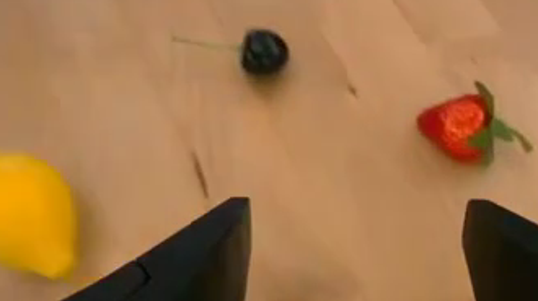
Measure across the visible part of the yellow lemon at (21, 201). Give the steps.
Actual size ~ 4.1 cm
Edges: (4, 264), (33, 158)
Size in pixels = sqrt((33 - 4)**2 + (264 - 158)**2) = 110 px
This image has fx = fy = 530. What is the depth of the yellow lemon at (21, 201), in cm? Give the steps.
Distance from the camera = focal length * actual size / size in pixels = 530 * 4.1 / 110 = 19.8 cm
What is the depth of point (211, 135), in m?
0.255
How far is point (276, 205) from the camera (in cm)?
24.2
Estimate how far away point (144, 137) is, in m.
0.252
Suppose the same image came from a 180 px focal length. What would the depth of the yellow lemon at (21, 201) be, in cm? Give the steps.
Distance from the camera = focal length * actual size / size in pixels = 180 * 4.1 / 110 = 6.7 cm
